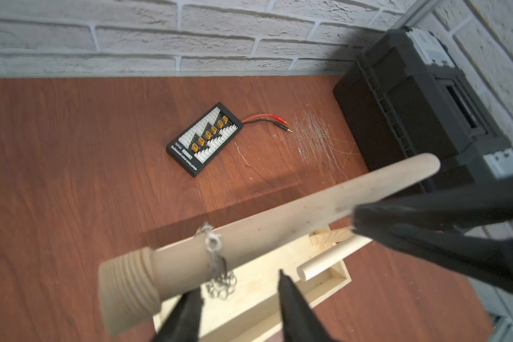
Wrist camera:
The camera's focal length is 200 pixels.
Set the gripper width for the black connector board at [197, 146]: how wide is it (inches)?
2.7
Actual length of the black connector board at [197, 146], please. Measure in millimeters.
142
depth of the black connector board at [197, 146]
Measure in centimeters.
35.0
